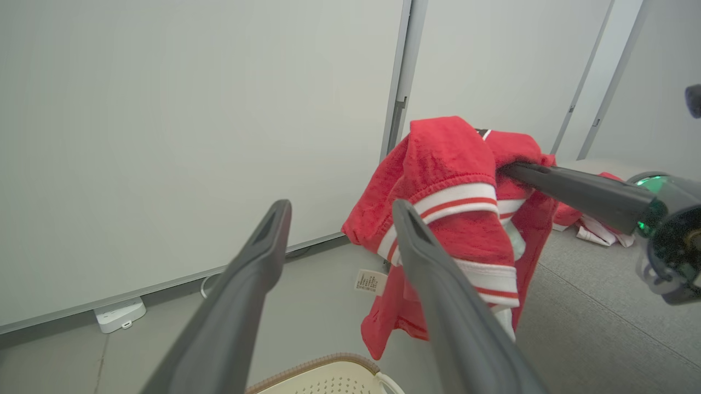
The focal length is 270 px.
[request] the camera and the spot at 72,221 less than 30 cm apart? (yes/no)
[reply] No
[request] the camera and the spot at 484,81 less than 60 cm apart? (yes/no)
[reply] No
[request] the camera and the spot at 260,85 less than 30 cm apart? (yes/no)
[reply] No
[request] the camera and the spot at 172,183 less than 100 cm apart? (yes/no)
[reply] Yes
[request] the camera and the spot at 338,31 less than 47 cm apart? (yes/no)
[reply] No
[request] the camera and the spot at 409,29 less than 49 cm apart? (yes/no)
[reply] No
